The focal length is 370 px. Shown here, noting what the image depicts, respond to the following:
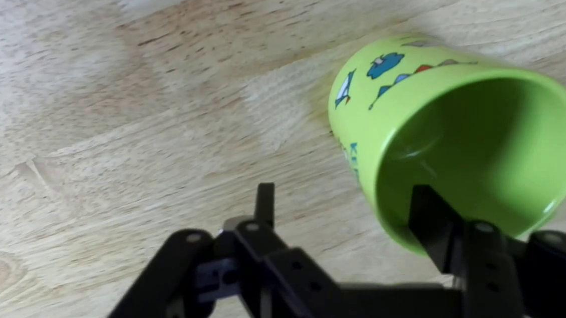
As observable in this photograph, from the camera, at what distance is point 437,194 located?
0.489ft

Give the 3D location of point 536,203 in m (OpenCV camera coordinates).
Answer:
(0.106, 0.019, 0.155)

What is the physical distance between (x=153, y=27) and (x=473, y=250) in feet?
0.61

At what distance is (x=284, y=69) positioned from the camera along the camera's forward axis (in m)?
0.22

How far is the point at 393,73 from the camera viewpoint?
0.16m

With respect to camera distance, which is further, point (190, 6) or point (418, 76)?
point (190, 6)

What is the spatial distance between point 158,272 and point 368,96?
0.11 meters

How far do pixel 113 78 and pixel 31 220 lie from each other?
121 millimetres

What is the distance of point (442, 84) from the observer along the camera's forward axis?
128 mm

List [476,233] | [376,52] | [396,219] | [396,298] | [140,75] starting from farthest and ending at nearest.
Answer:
[140,75] → [376,52] → [396,219] → [476,233] → [396,298]

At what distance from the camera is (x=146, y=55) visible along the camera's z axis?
0.677ft

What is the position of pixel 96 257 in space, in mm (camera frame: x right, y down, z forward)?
(-136, 72, 266)

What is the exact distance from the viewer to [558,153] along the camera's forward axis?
0.486 ft

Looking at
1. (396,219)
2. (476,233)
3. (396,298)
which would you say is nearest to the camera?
(396,298)

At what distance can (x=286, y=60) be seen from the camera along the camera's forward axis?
0.21 meters

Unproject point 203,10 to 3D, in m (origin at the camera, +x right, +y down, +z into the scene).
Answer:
(-0.043, -0.080, 0.198)

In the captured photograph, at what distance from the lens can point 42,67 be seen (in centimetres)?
20.4

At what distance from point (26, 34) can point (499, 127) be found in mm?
248

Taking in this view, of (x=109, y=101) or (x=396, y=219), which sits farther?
(x=109, y=101)

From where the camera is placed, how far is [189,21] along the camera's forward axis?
0.657 feet

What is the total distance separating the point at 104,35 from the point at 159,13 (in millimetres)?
33

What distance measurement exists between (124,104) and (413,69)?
16.2cm
